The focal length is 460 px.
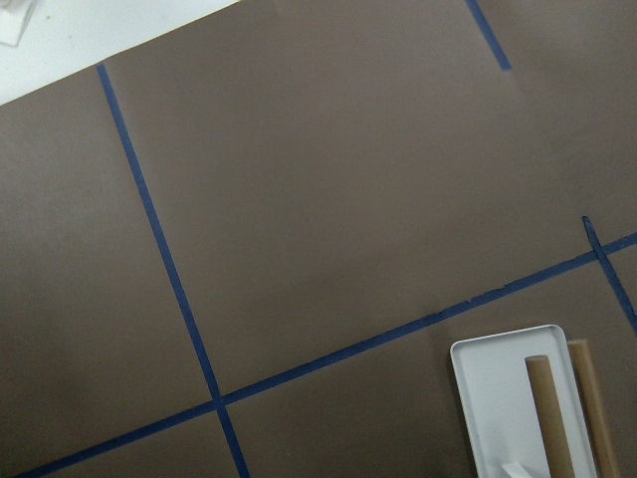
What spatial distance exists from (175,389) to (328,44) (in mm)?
397

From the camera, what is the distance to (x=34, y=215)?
1.668ft

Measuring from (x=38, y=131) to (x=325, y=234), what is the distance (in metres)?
0.348

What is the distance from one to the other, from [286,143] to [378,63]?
131 mm

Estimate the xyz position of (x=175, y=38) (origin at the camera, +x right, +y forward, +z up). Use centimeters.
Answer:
(-16.1, 52.1, 22.9)

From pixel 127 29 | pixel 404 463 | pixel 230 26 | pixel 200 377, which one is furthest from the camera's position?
pixel 127 29

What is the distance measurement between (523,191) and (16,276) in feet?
1.771

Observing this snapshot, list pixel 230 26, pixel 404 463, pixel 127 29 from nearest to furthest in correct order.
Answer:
1. pixel 404 463
2. pixel 230 26
3. pixel 127 29

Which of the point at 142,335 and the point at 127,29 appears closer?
the point at 142,335

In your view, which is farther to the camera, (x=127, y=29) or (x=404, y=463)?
(x=127, y=29)

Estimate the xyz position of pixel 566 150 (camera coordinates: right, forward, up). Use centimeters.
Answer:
(24.7, 46.1, 9.1)

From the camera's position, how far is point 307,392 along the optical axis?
0.456 metres

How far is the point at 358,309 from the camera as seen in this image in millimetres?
461

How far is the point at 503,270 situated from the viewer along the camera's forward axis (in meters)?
0.452

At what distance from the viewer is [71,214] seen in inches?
19.86

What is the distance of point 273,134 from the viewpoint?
0.494 metres

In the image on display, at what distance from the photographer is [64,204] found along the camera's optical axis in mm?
507

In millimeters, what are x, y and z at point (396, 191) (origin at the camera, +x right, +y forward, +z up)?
(79, 473, 51)

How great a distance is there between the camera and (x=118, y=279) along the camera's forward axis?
0.490m

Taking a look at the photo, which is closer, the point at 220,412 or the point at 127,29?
the point at 220,412

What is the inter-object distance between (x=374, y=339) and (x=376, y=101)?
0.807ft

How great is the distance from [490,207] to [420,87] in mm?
145

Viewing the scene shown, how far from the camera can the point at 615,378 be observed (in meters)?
0.430
